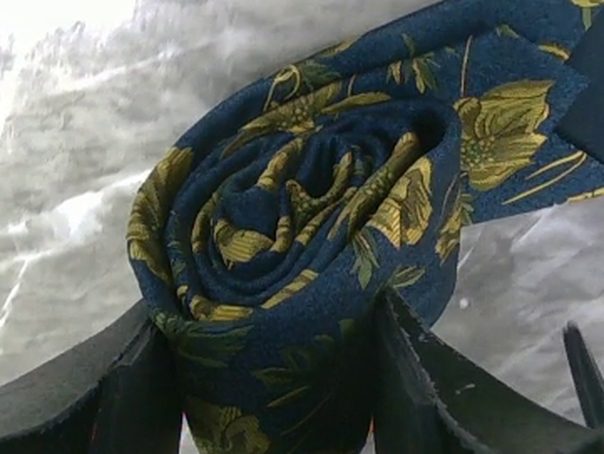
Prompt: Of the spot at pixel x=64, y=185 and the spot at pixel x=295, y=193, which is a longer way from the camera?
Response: Of the pair the spot at pixel x=64, y=185 and the spot at pixel x=295, y=193, the one farther out is the spot at pixel x=64, y=185.

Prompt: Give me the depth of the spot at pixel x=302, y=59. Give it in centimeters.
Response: The spot at pixel x=302, y=59 sits 15.7 centimetres from the camera.

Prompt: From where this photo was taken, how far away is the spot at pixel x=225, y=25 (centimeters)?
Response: The camera is separated from the spot at pixel x=225, y=25 by 15.3 centimetres.

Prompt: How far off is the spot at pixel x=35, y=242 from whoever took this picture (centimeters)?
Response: In camera coordinates, the spot at pixel x=35, y=242 has a depth of 18.6 centimetres.

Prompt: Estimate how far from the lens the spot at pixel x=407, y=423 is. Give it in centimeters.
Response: The spot at pixel x=407, y=423 sits 9.5 centimetres from the camera.

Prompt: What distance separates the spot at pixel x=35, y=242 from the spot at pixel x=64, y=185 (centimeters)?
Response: The spot at pixel x=64, y=185 lies at a distance from the spot at pixel x=35, y=242 of about 2.2 centimetres.

